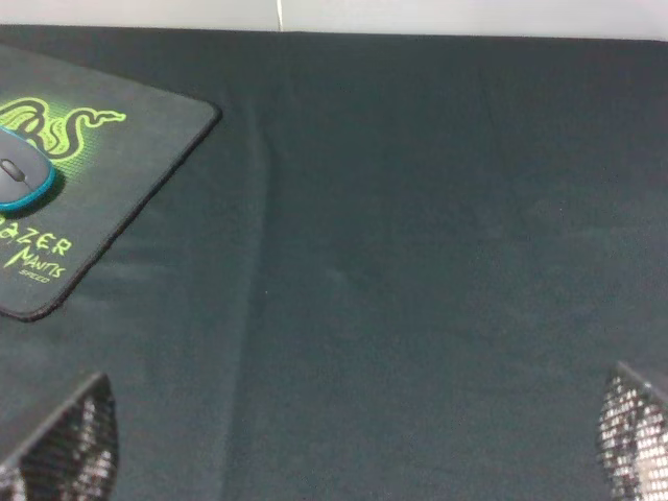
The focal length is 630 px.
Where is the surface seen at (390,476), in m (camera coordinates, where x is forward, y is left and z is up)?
(0.352, -0.033, -0.124)

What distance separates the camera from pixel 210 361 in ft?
1.314

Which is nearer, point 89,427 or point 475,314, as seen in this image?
point 89,427

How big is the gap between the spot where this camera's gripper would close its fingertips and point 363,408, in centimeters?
26.6

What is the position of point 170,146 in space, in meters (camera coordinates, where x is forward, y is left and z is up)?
(0.527, 0.135, 0.090)

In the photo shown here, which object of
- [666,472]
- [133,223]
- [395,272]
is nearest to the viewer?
[666,472]

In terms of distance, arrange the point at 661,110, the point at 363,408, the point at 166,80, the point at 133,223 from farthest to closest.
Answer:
the point at 166,80, the point at 661,110, the point at 133,223, the point at 363,408

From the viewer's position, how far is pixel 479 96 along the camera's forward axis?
0.566m

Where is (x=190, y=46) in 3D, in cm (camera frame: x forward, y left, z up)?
(62.7, 14.0, 20.5)

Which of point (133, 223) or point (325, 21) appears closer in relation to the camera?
point (133, 223)

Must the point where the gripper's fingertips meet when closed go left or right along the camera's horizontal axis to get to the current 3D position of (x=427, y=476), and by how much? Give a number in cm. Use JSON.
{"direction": "right", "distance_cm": 4.8}

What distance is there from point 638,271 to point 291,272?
240 millimetres

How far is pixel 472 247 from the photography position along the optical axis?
1.492 feet

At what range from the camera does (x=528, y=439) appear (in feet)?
1.193

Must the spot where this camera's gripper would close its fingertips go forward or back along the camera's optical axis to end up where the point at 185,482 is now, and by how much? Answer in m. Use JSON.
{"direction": "forward", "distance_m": 0.233}

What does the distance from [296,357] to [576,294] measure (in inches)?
7.58

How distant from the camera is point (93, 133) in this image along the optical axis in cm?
53.9

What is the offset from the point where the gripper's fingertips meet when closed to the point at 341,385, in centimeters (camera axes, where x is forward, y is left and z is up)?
(26.8, -0.1, -5.1)

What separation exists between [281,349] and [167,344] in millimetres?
74

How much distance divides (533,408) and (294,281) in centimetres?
17.4

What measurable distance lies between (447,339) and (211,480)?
167 mm

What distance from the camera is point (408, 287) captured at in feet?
1.421

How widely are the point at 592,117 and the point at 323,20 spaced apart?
0.904 ft

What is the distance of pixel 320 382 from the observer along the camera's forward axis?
0.389 meters

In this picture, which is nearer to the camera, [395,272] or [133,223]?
[395,272]

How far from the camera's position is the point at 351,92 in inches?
22.62

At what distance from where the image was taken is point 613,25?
0.618m
